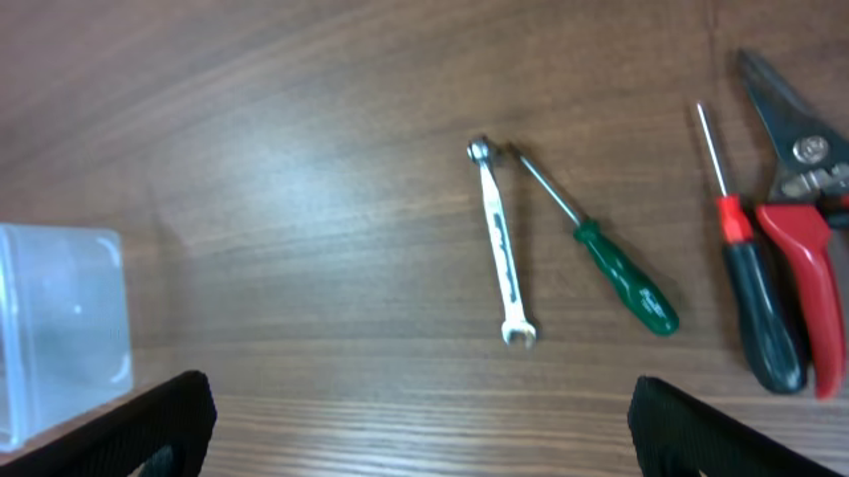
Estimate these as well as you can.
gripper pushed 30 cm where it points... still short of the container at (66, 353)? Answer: nope
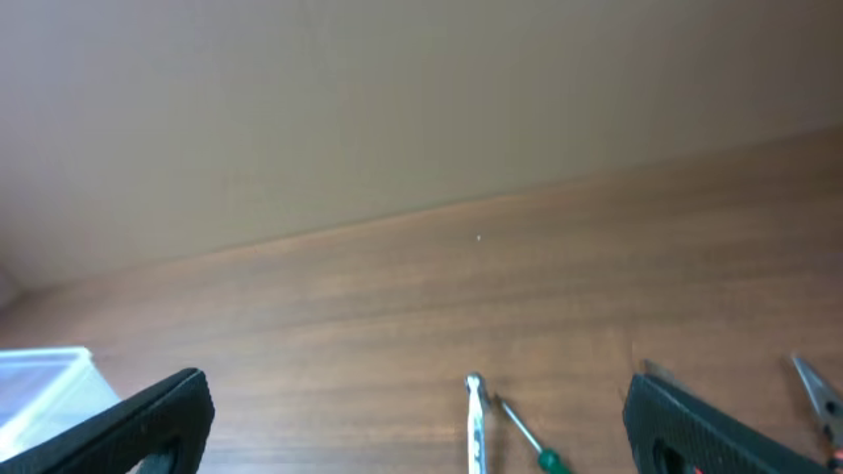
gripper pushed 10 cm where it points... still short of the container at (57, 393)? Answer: yep
